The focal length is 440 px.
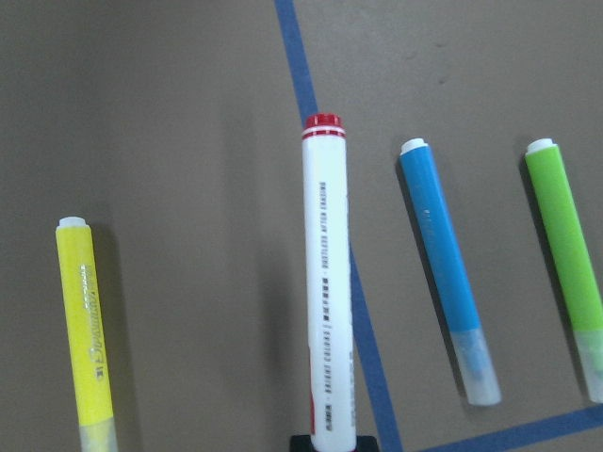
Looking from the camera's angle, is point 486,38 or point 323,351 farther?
point 486,38

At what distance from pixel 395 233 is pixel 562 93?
0.12 m

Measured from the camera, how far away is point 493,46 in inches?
9.40

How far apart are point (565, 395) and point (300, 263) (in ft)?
0.48

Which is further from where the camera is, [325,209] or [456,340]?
[456,340]

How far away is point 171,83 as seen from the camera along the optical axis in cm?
23.4

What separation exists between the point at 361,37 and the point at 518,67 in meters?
0.09

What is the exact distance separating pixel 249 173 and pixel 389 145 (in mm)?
75

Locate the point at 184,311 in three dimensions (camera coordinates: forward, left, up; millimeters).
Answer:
(217, 58, -41)

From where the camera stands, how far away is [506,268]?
222 mm

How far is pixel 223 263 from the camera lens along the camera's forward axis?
0.724ft

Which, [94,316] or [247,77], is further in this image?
[247,77]

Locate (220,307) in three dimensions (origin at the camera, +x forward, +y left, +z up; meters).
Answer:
(0.218, 0.041, -0.040)

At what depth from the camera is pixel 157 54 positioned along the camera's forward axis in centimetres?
23.6

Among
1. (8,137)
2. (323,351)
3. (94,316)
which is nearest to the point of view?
(323,351)

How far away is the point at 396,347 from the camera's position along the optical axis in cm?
21.6

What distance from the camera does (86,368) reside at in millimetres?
201

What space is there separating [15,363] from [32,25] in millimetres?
178

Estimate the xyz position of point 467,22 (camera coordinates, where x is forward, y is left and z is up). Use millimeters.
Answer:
(241, -92, 114)

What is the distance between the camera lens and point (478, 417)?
21.2cm

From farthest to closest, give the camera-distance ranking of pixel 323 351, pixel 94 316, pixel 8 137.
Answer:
1. pixel 8 137
2. pixel 94 316
3. pixel 323 351

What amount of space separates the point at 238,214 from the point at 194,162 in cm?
3.6

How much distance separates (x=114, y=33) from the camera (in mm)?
237
